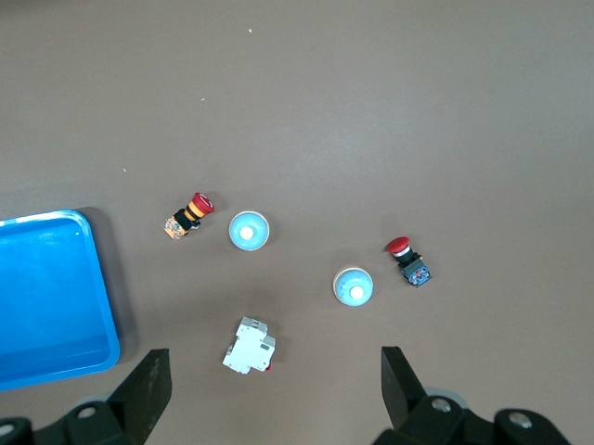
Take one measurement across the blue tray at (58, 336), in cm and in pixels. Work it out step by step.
True size ≈ 26.5 cm
Edge pixels: (32, 215), (61, 378)
Apparent size = √((61 - 32)² + (378 - 215)²) = 166 px
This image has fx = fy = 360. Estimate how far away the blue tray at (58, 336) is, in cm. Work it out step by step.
Depth = focal length × true size / apparent size = 360 × 26.5 / 166 = 57.5 cm
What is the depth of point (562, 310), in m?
0.61
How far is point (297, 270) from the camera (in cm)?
59.2
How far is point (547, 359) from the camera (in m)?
0.62
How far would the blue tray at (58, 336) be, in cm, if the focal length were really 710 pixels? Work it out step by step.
Depth = focal length × true size / apparent size = 710 × 26.5 / 166 = 113.3 cm
